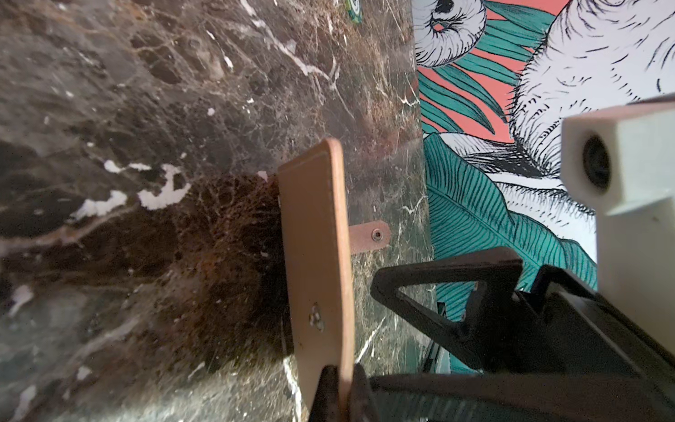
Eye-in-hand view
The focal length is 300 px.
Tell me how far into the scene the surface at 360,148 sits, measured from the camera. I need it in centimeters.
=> About 30.0 centimeters.
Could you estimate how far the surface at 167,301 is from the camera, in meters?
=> The surface at 167,301 sits about 0.113 meters away.
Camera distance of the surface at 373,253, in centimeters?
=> The surface at 373,253 sits about 31.0 centimeters away.
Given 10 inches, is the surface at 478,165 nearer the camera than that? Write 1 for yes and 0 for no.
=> 0
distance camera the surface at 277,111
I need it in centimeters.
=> Maybe 18.3 centimeters.
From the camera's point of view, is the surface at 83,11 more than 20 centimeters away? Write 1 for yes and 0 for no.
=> 0
